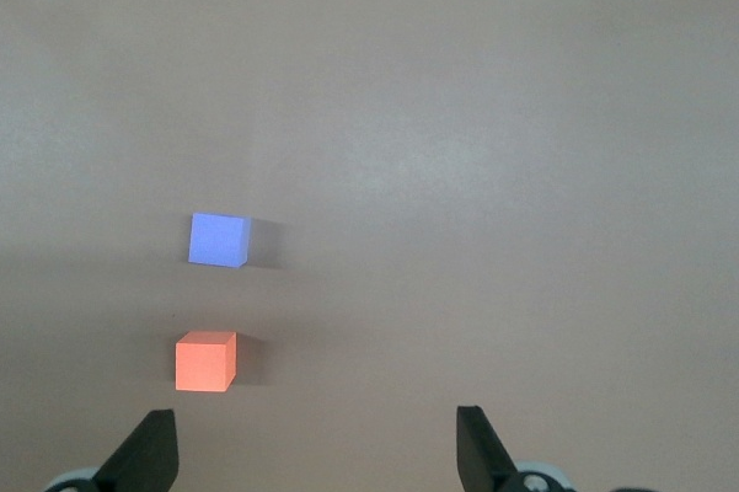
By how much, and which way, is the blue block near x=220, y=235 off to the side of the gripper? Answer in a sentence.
In the left-right direction, the blue block near x=220, y=235 is displaced from the claw by 136 millimetres to the left.
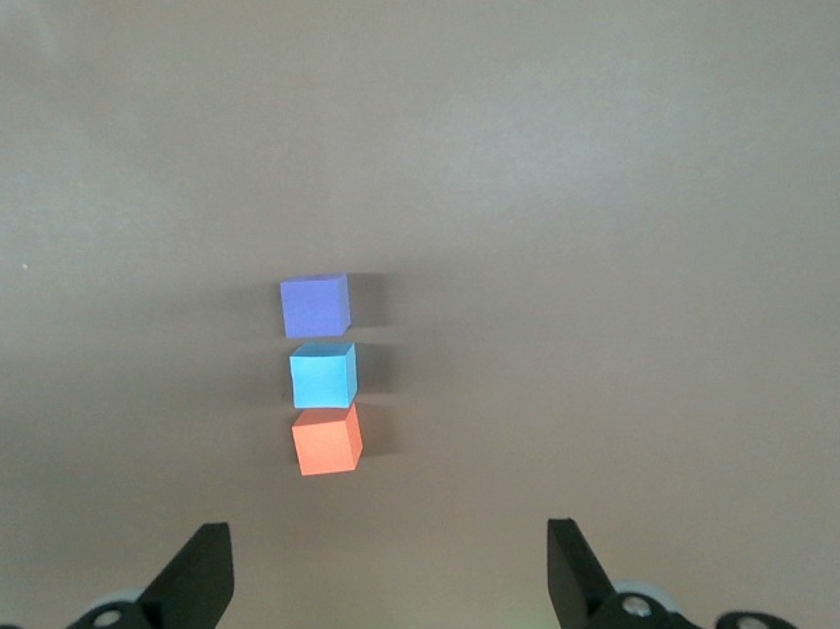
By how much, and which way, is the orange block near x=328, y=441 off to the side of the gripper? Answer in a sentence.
In the left-right direction, the orange block near x=328, y=441 is displaced from the claw by 93 millimetres to the left.
